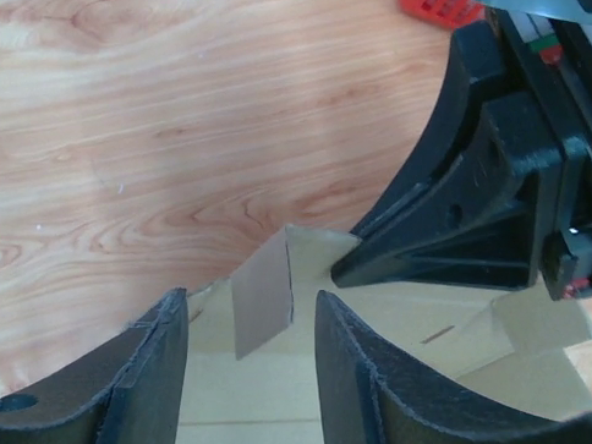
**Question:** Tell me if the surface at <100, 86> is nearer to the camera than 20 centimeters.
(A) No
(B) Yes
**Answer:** (A)

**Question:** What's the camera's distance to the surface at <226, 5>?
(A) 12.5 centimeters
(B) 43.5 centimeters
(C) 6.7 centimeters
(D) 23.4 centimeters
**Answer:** (B)

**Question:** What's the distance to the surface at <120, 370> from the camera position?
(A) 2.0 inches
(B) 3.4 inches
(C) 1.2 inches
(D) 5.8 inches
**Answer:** (B)

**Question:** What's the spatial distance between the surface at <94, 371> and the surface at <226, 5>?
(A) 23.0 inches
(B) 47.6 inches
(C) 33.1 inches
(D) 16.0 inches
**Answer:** (D)

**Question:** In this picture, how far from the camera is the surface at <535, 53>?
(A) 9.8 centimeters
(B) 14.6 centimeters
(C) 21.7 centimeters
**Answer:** (B)

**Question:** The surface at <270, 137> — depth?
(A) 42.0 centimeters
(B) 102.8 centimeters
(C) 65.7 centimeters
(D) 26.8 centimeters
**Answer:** (A)

